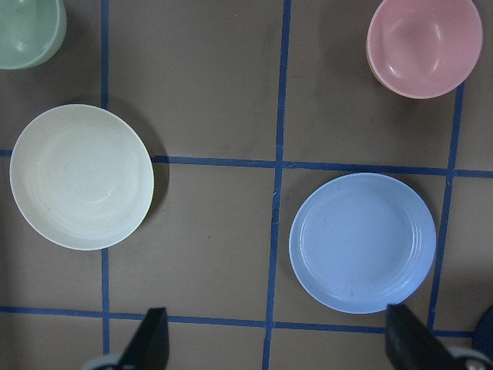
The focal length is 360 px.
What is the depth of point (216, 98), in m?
0.488
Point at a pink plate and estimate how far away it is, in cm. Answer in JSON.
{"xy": [424, 42], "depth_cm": 46.2}
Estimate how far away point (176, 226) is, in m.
0.515
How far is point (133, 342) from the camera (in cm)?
11.8
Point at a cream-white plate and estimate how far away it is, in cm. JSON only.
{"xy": [82, 176], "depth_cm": 49.9}
